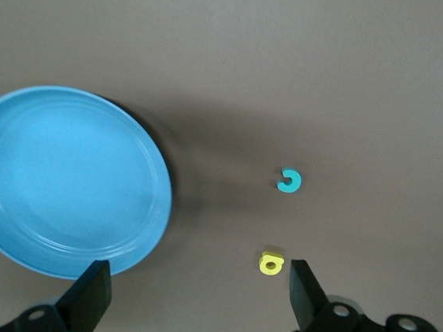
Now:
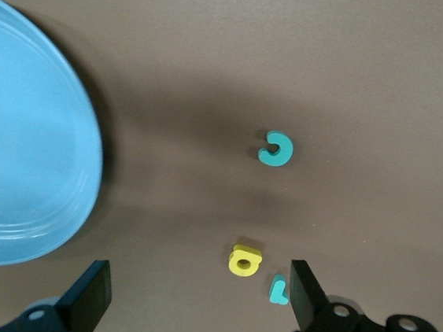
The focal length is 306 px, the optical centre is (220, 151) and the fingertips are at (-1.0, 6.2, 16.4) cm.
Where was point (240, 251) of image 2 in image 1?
[267, 255]
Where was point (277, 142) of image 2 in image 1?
[290, 175]
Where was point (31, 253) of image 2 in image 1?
[116, 268]
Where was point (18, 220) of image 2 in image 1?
[102, 245]
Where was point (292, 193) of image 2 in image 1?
[302, 210]
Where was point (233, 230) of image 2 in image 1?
[261, 240]
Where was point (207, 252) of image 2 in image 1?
[243, 259]
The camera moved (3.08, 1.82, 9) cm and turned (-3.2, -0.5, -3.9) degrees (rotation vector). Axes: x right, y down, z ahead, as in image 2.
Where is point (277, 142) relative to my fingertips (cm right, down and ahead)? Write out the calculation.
In image 1: (290, 175)
Lens distortion: small
With the camera's turn undone = (290, 175) rotated by (3.2, 0.5, 3.9) degrees = (291, 163)
Disparity in y = 163 - 142 = 21 px
Pixels from centre = 163 - 151 = 12 px
Depth = (focal length * move down - pixels from centre * move ahead) / disparity = (306 * 1.82 - 12 * 9) / 21 = (556.92 - 108) / 21 = 448.92 / 21 = 21.4 cm
Right of the camera = (x - centre x) * depth / focal length = (277 - 220) * 21.4 / 306 = 4.0 cm
Down from the camera = (y - centre y) * depth / focal length = (142 - 151) * 21.4 / 306 = -0.6 cm
Offset = (right, down, depth) - fingertips = (4.0, -0.6, 21.4) - (-1.0, 6.2, 16.4) = (5.0, -6.8, 5.0) cm
Is that point where the fingertips would close? no
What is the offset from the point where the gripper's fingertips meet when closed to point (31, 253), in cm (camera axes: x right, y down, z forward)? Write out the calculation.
In image 1: (116, 268)
Lens distortion: small
With the camera's turn undone = (116, 268) rotated by (3.2, 0.5, 3.9) degrees = (114, 241)
Disparity in x = 114 - 31 = 83 px
Pixels from centre = 114 - 220 = -106 px
Depth = (focal length * move right - pixels from centre * move ahead) / disparity = (306 * 3.08 - (-106) * 9) / 83 = (942.48 - (-954)) / 83 = 1896.48 / 83 = 22.8 cm
Right of the camera: about -14.2 cm
Down from the camera: about 7.8 cm
Offset = (right, down, depth) - fingertips = (-14.2, 7.8, 22.8) - (-1.0, 6.2, 16.4) = (-13.2, 1.6, 6.4) cm
Is that point where the fingertips would close? no
